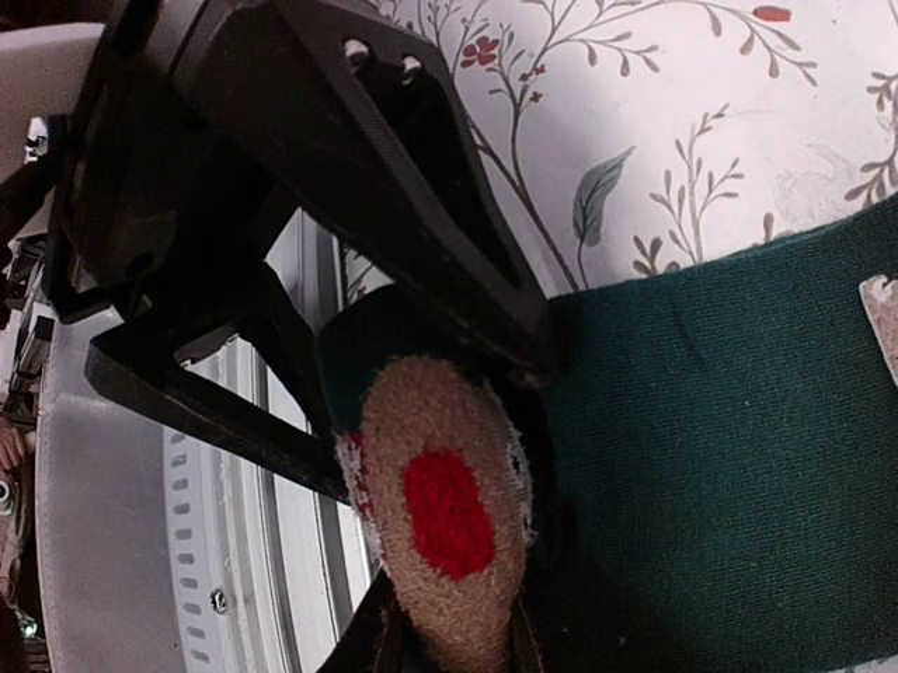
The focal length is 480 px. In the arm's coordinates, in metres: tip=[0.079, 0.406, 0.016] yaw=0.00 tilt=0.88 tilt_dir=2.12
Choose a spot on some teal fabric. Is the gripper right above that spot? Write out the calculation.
Teal fabric: pixel (721, 405)
Going straight down, the gripper lands at: (457, 577)
Offset right in the image ~ 0.055 m
Offset up in the image ~ 0.033 m
Image right, in the arm's axes = (cos(yaw), sin(yaw)) = (cos(0.00), sin(0.00)) = (1.000, 0.000)
Image up, in the arm's axes = (-sin(yaw), cos(yaw)) = (0.000, 1.000)
Move = offset right * image right + offset up * image up = 0.055 * (1.000, 0.000) + 0.033 * (0.000, 1.000) = (0.055, 0.033) m
New position = tip + move = (0.079, 0.406) + (0.055, 0.033) = (0.134, 0.439) m
Length of the move = sqrt(0.055**2 + 0.033**2) = 0.064 m
Lined up (within 0.02 m)? 0.064 >= 0.02, so no
